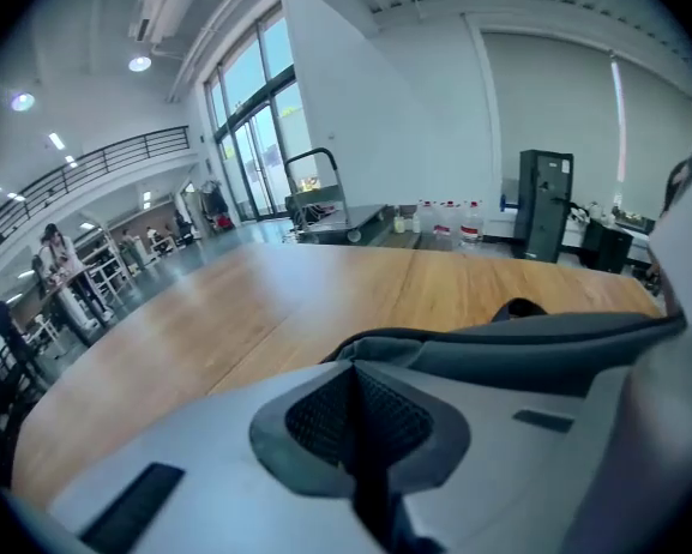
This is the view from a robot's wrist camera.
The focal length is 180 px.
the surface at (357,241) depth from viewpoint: 176.7 cm
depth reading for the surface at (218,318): 27.5 cm
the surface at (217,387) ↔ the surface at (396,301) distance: 24.0 cm
